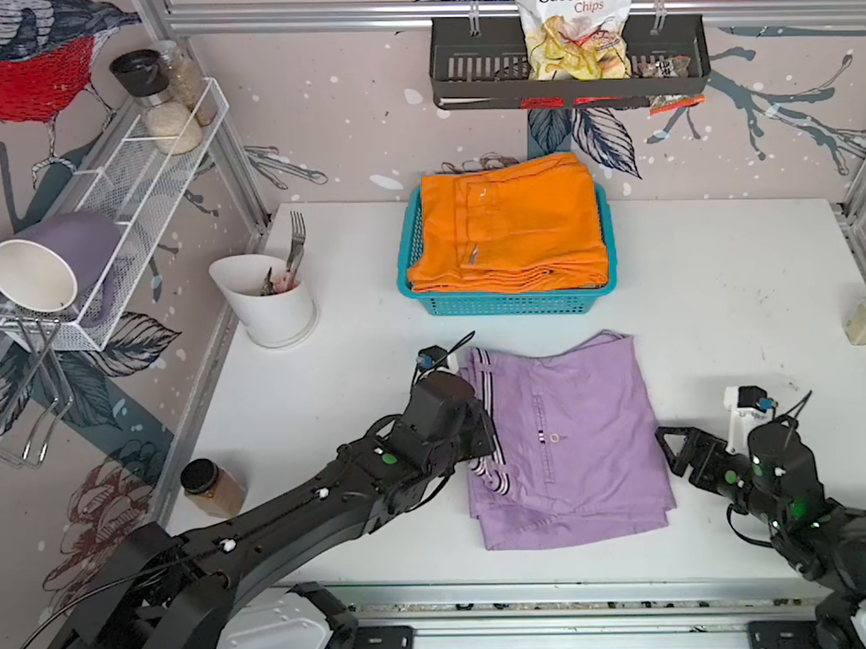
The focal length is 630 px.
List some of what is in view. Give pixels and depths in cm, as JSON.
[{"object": "white utensil holder cup", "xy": [272, 299], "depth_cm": 96.0}, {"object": "glass jar on shelf", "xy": [184, 75], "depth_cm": 86.5}, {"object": "black lid jar on shelf", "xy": [147, 73], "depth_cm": 79.2}, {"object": "purple white cup", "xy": [55, 266], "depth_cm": 61.7}, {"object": "silver metal fork", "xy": [295, 253], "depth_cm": 103.2}]
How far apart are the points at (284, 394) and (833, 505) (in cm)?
79.0
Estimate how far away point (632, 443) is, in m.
0.901
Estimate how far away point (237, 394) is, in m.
0.997
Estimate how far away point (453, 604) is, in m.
0.814
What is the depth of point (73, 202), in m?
0.749
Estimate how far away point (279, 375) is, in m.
1.012
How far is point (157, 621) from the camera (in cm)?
47.5
